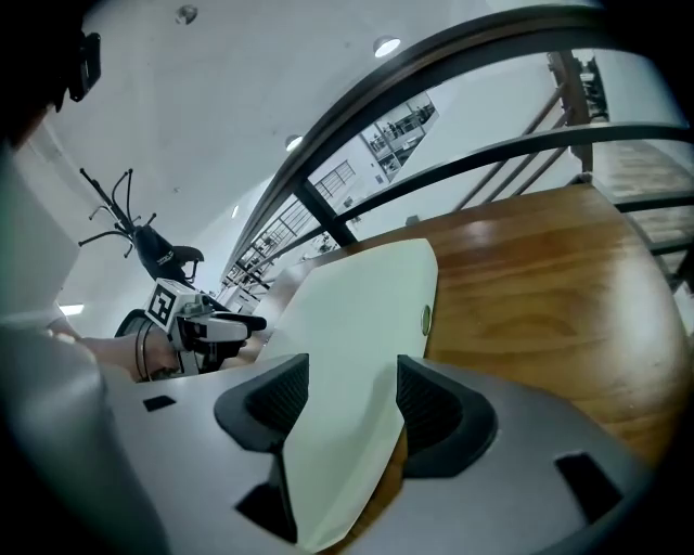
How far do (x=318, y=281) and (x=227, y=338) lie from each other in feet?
0.57

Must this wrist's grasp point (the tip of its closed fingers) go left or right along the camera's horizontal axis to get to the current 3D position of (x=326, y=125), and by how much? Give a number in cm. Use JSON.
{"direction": "left", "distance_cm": 3.7}

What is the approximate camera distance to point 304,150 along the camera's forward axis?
1.088 ft

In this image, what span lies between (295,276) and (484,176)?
5.983 ft

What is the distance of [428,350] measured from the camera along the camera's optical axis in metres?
0.14

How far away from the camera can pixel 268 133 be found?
11.595 ft

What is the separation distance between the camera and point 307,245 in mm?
5079

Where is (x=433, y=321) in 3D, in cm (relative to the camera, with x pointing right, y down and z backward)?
(9.2, 4.9, -16.1)

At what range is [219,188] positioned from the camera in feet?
10.29

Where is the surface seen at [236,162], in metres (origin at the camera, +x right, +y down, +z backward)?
(-2.872, -2.969, -3.216)

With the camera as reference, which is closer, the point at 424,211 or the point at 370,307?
the point at 370,307

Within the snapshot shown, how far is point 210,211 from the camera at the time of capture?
3.20 meters

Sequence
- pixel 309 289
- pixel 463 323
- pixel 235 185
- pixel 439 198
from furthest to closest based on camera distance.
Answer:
pixel 235 185 → pixel 439 198 → pixel 309 289 → pixel 463 323

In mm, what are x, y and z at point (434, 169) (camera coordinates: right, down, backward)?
(182, -225, -282)

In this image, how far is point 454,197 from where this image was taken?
1.42 m

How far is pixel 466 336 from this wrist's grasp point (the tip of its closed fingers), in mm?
119

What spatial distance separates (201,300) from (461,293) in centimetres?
40.5

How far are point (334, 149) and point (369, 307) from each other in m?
0.36

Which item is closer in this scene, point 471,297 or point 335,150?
point 471,297

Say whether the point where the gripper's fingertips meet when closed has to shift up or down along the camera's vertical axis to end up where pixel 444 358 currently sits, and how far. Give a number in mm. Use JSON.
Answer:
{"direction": "down", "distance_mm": 23}

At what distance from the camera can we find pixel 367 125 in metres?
0.26

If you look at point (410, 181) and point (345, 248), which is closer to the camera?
point (410, 181)

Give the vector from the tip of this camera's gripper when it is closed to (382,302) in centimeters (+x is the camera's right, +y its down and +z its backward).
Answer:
(4.2, -2.6, -5.5)

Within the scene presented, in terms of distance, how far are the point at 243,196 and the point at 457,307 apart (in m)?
5.20

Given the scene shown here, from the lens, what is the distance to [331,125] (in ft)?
0.87

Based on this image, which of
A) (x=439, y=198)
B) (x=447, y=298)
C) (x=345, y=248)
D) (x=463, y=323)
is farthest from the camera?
(x=439, y=198)
